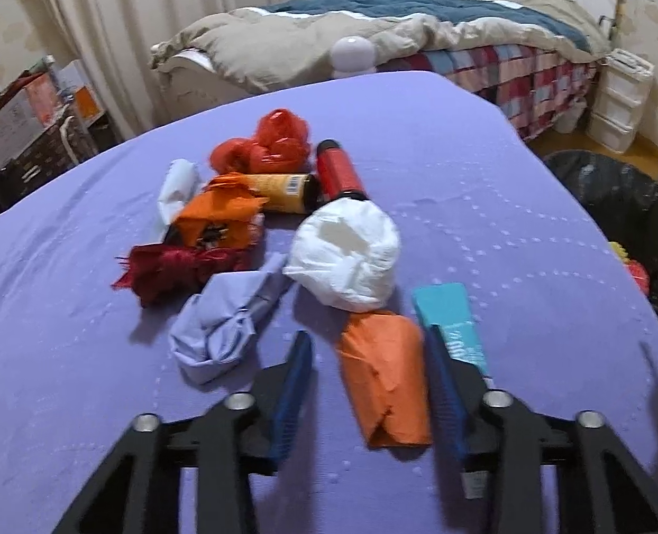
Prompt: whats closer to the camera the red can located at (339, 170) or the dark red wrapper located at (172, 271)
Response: dark red wrapper

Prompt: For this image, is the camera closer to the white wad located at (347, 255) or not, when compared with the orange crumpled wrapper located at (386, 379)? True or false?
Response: false

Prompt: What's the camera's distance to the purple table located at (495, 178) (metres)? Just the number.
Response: 0.182

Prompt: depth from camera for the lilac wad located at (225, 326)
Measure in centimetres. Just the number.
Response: 12.9

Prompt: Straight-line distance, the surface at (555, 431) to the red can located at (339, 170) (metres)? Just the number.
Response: 0.160

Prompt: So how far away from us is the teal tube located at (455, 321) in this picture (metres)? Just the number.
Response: 0.123

